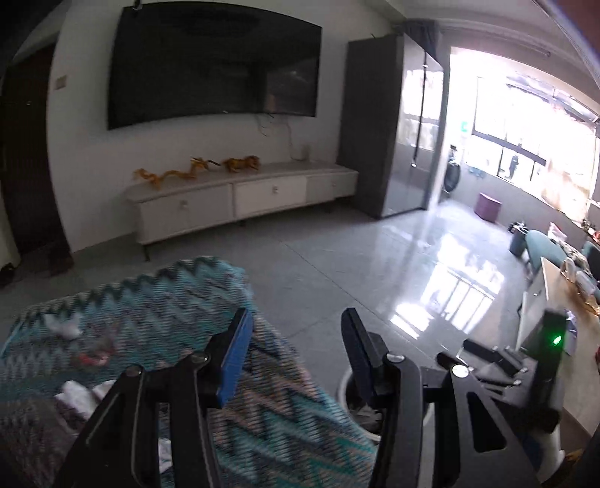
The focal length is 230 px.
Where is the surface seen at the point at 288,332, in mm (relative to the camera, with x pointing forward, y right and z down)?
(911, -36, 325)

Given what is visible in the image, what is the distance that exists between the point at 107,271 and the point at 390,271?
177.1cm

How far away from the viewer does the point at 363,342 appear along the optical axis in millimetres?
91

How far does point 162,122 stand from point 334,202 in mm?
1719

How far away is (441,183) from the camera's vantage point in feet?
8.058

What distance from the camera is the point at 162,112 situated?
1046 mm

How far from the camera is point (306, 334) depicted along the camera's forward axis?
90.6 centimetres

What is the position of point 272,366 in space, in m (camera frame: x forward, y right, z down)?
(0.286, -0.034, 0.155)

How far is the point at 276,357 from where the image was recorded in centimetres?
29.8

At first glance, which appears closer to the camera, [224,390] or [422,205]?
[224,390]

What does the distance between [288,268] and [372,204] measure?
1.150m

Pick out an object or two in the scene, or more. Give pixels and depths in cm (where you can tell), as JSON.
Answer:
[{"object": "coffee table", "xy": [563, 300]}, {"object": "zigzag-patterned cloth", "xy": [161, 319], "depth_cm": 32.8}, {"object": "white TV cabinet", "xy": [240, 195], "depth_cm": 144.0}]

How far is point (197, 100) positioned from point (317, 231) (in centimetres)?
128.1

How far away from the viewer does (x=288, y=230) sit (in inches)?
66.01

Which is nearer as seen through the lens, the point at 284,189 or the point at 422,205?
the point at 284,189

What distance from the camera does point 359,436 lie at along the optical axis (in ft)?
0.679

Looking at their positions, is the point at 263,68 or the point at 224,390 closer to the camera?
the point at 224,390

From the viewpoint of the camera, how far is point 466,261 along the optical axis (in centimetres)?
152.5
